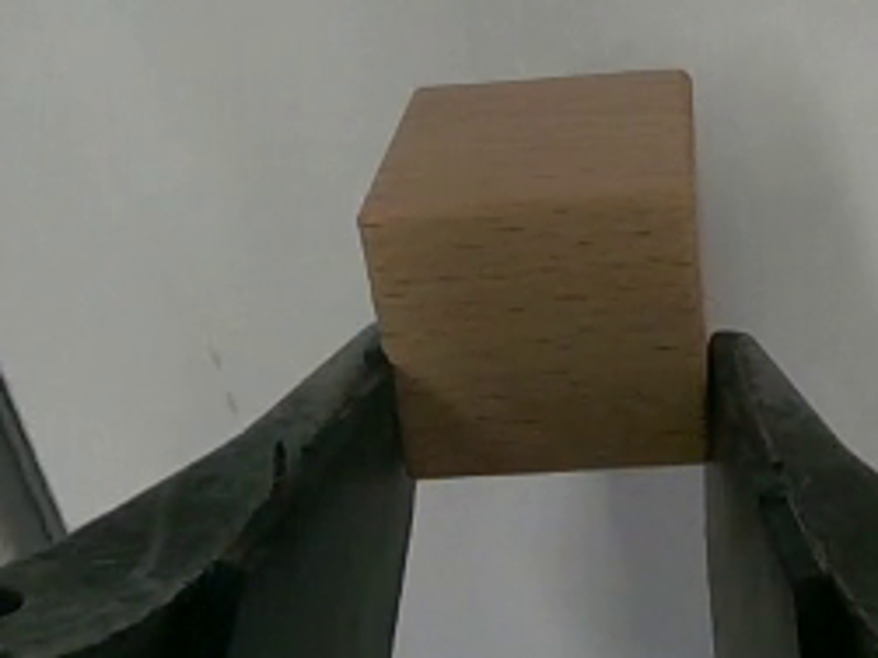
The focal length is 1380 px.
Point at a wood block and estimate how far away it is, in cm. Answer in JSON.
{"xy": [529, 211], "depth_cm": 12.4}
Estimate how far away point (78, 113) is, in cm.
20.0
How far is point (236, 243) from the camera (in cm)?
20.4
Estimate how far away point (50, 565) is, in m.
0.084
